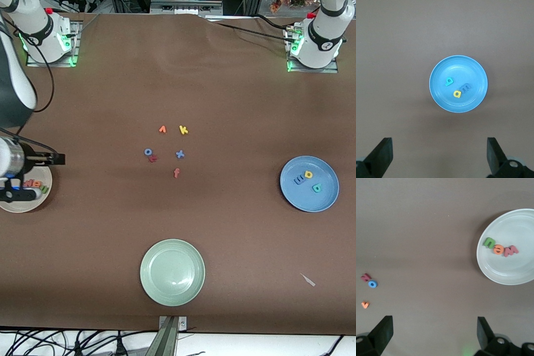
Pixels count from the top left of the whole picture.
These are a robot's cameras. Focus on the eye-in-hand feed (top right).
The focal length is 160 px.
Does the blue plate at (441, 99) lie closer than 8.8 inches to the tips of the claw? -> No.
